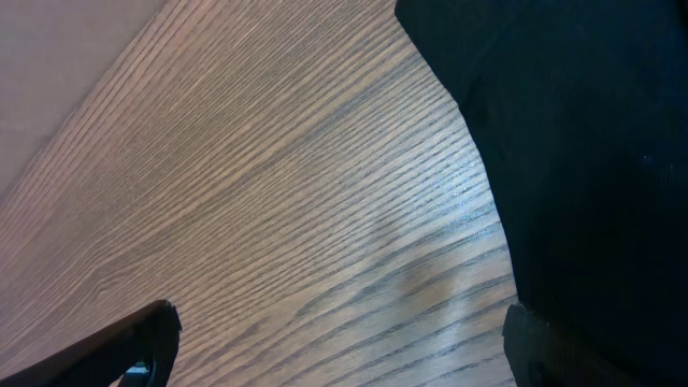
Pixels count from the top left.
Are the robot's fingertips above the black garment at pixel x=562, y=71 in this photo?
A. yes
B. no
B. no
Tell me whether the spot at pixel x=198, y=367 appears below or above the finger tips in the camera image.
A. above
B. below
B. below
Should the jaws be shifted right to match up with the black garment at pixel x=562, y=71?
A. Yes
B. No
A. Yes
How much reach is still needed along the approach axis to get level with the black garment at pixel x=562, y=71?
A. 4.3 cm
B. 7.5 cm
B. 7.5 cm
